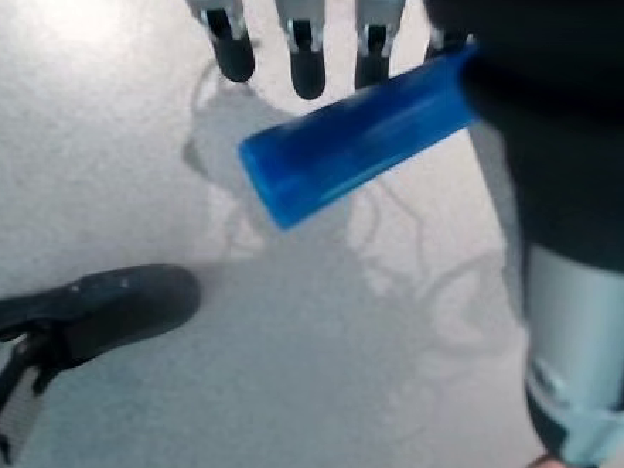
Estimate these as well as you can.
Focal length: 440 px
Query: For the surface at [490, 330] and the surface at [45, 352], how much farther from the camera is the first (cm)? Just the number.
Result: 17.9
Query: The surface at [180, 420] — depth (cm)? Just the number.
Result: 48.9
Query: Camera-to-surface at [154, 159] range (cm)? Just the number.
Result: 44.6
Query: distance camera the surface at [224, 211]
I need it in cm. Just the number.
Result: 47.0
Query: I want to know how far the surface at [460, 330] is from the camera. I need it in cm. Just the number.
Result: 57.1
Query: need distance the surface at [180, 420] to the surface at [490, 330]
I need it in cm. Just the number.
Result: 40.7
